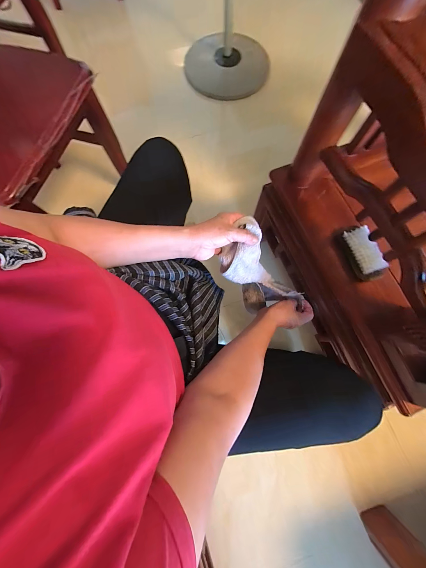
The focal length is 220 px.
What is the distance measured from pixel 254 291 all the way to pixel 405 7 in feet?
1.47

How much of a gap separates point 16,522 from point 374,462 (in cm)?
113.3

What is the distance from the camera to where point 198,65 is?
121.8 centimetres

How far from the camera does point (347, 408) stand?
36.0 centimetres

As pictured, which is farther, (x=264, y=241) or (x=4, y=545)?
(x=264, y=241)

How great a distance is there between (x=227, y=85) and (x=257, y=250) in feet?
4.52

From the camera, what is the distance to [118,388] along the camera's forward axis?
149mm

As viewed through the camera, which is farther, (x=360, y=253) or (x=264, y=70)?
(x=264, y=70)

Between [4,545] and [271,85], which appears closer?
[4,545]

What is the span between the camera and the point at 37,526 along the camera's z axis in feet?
0.31

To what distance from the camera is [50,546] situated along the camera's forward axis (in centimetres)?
9.2

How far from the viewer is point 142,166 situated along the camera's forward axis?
477 millimetres

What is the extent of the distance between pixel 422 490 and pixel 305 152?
1069 millimetres

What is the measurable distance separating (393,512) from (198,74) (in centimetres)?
208.7

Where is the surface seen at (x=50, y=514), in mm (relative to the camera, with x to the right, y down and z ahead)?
(-74, 105, 99)

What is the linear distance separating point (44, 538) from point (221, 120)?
1.82m

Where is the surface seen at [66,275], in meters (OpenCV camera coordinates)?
(-0.122, -0.007, 0.180)

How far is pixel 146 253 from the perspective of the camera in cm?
33.9

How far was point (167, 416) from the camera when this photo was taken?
17.6 cm

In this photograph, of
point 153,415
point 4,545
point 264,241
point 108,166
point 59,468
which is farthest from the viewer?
point 108,166

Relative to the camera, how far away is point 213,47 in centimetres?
114.4

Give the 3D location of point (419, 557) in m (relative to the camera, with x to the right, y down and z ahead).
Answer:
(0.519, 0.686, 0.541)

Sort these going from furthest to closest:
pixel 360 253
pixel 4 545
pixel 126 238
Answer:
1. pixel 360 253
2. pixel 126 238
3. pixel 4 545
